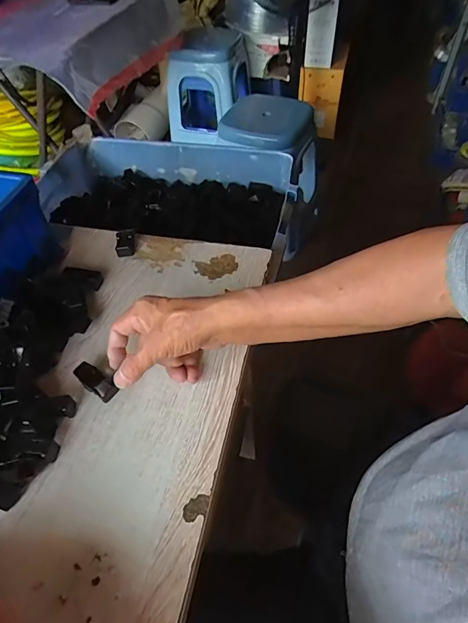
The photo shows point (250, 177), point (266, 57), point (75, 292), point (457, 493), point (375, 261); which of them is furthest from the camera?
point (266, 57)

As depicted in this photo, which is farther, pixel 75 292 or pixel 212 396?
pixel 75 292

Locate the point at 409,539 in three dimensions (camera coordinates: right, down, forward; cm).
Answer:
(14.1, 18.3, 31.9)

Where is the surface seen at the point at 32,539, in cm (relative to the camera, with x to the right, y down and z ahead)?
(-17.9, 20.3, 35.4)

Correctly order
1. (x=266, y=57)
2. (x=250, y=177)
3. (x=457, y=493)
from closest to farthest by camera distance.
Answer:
(x=457, y=493) → (x=250, y=177) → (x=266, y=57)

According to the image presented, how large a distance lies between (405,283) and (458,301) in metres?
0.04

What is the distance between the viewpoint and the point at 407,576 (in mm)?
306

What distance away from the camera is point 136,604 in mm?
321

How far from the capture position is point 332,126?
6.943ft

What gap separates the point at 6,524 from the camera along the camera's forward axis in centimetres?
36.1

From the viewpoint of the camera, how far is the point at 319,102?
1.99 m

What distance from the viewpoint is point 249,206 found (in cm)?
83.0

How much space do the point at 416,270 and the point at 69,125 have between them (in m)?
1.87

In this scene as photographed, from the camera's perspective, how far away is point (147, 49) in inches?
56.86

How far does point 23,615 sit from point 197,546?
0.470ft

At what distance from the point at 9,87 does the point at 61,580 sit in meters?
1.66

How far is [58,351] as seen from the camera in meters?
0.47

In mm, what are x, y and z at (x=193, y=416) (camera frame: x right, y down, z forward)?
(-42, 110, 416)

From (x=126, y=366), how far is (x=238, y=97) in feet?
5.29

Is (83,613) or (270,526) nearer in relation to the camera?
(83,613)

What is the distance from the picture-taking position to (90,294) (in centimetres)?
52.1

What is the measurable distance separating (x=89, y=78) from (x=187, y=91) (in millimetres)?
727

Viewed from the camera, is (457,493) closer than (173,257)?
Yes
